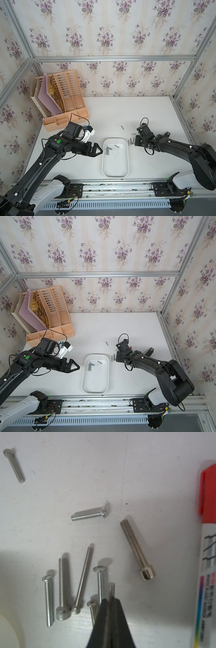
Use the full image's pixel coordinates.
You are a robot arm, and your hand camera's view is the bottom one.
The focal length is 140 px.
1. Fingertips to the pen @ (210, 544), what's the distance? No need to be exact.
3 in.
